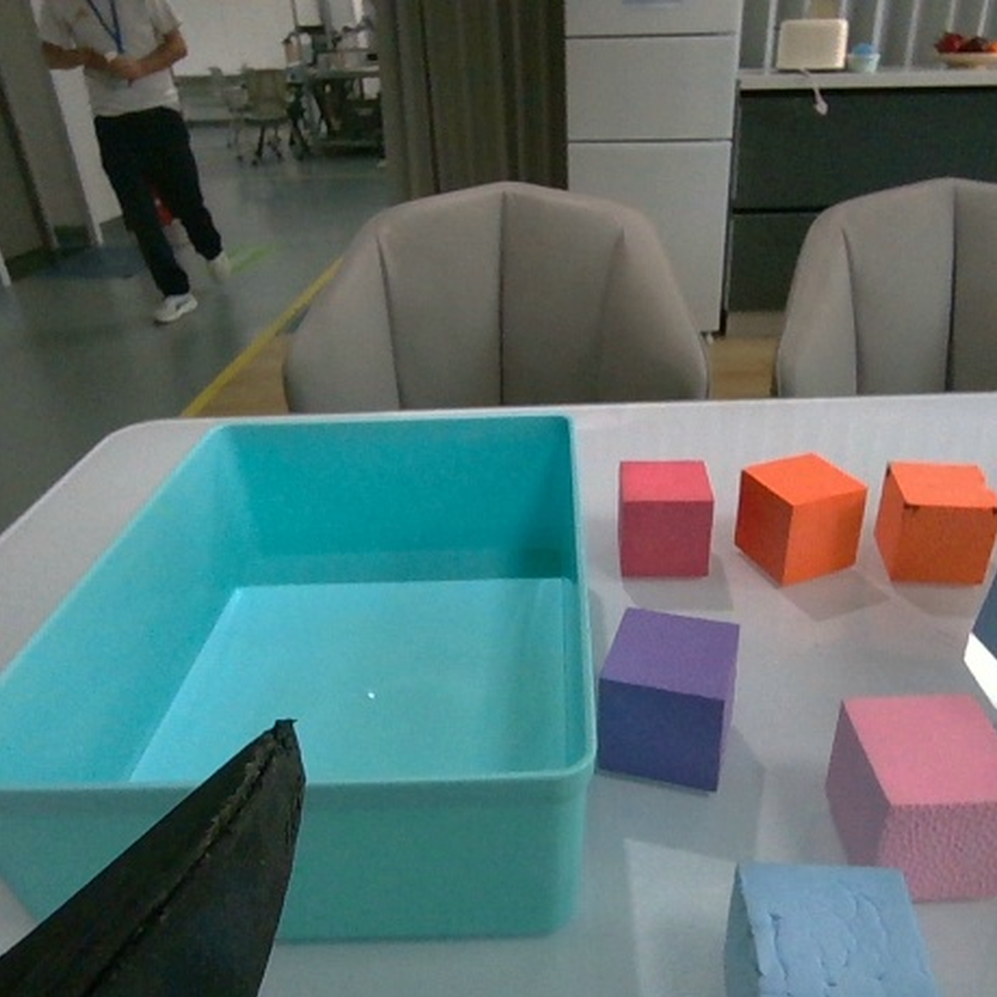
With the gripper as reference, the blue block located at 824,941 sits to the right.
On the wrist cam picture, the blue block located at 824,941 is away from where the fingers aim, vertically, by 185 millimeters down.
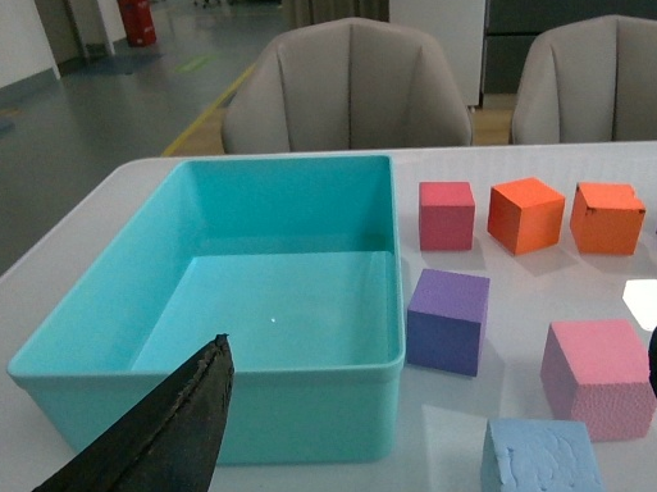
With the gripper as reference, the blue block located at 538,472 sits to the right.
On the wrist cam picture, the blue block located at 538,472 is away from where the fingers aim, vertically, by 187 millimeters down.
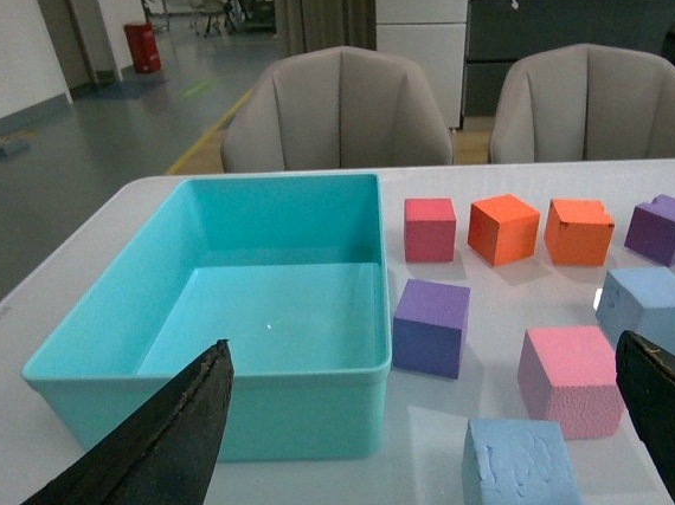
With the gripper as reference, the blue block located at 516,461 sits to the right.
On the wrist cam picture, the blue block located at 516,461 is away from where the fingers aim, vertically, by 185 millimeters down.
